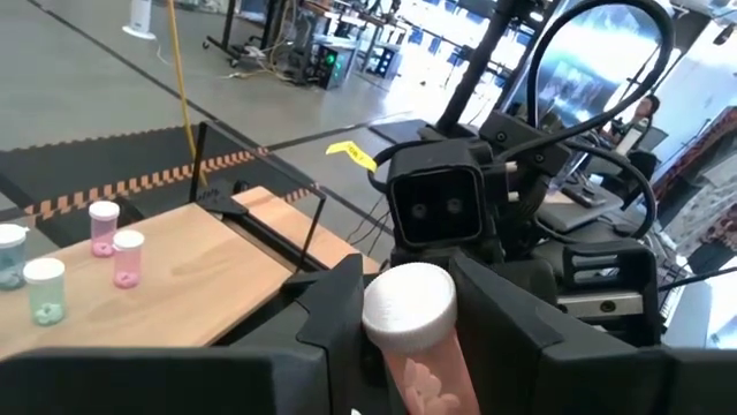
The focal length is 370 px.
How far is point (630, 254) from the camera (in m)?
0.179
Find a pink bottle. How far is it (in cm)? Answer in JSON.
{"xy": [104, 209], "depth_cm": 39.2}
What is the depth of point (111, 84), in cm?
267.7
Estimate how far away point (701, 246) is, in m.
4.009
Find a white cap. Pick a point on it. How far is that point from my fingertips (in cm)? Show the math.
Where the fingertips would meet: pixel (405, 276), depth ≈ 11.0 cm
White cap: pixel (408, 317), depth ≈ 9.3 cm
Ahead = object depth − fingertip depth = 9.3 − 11.0 = -1.7 cm
Right of the fingertips ≈ -0.1 cm
Down from the fingertips ≈ 0.8 cm
Straight-line distance = √(ahead² + right² + down²) = √((-1.7)² + (-0.1)² + 0.8²) = 1.9 cm
